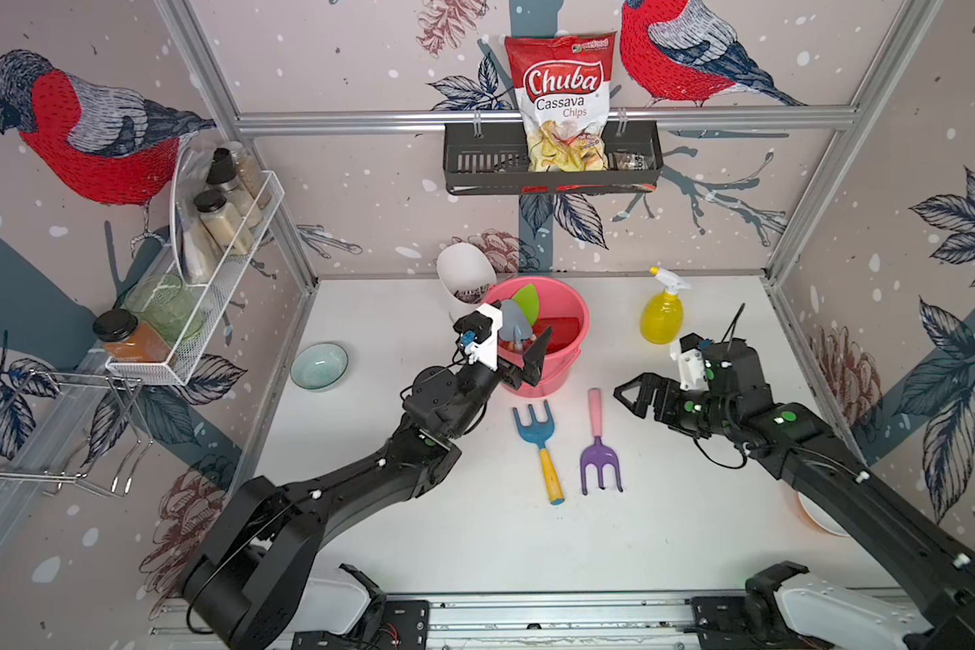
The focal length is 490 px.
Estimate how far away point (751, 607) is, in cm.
67.0
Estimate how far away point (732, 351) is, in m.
0.624
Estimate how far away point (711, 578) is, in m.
0.797
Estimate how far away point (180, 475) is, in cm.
82.4
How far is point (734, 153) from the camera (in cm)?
106.1
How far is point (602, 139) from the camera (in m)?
0.891
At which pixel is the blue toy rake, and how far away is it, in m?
(540, 434), 0.936 m
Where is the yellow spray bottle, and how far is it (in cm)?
(661, 317), 111.3 cm
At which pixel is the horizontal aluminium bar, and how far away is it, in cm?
(442, 124), 92.5 cm
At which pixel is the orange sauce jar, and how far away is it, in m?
(141, 344), 0.623 m
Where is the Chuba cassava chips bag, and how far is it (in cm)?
(563, 85), 81.8 cm
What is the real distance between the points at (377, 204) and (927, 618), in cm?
111.3
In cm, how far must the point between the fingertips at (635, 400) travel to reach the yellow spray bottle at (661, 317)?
35.9
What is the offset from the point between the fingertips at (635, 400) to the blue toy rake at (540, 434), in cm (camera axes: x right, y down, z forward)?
-15.1, 8.6, 12.7
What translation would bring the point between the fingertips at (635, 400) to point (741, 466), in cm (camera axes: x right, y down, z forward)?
10.4, 6.1, -15.5
